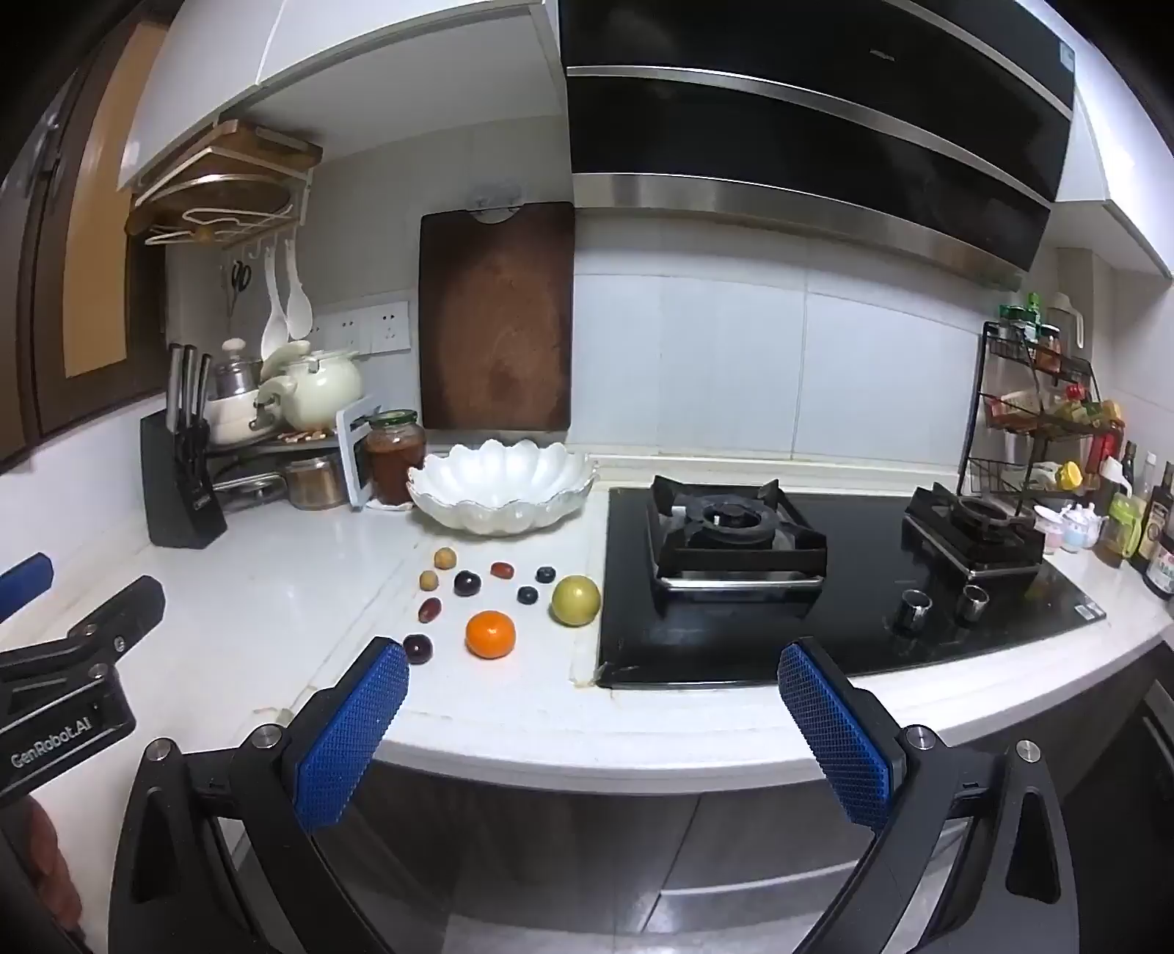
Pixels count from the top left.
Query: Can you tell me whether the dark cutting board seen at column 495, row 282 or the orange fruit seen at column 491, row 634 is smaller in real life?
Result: the orange fruit
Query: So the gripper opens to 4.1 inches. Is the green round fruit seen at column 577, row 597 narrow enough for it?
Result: yes
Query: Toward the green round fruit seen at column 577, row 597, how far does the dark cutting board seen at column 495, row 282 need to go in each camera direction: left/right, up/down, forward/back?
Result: 5.7 inches right, 17.7 inches down, 9.7 inches back
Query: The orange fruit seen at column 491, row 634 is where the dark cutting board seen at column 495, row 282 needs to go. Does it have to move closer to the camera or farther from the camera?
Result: closer
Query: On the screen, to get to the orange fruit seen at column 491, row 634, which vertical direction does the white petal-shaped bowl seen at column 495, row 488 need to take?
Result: down
